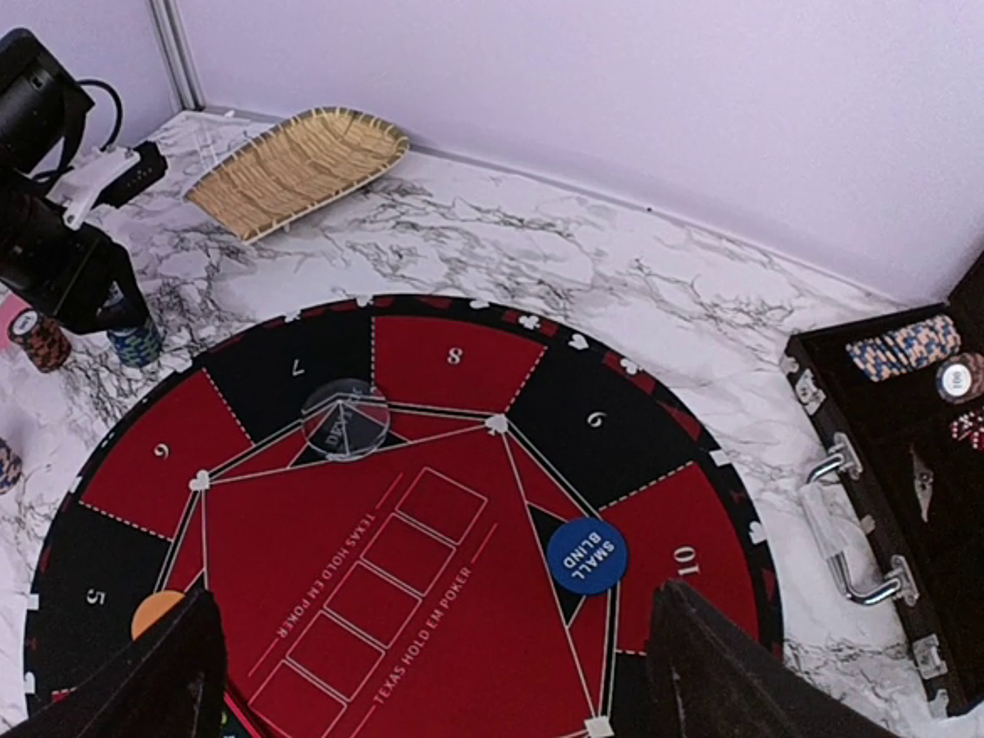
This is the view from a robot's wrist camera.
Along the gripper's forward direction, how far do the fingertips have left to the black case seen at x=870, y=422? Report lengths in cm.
Approximately 19.7cm.
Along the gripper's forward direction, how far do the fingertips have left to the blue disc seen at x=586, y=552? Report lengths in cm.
Approximately 16.5cm.
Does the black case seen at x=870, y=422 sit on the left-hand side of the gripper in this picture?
Nope.
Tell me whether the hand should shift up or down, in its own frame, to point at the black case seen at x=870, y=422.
Down.
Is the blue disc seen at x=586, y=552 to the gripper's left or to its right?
Right.
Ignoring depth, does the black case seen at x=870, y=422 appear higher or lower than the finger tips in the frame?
Higher.
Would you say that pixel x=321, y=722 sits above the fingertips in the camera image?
Nope.
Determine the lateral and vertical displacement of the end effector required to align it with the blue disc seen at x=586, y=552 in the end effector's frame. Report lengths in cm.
9.0cm to the right, then 16.7cm down.
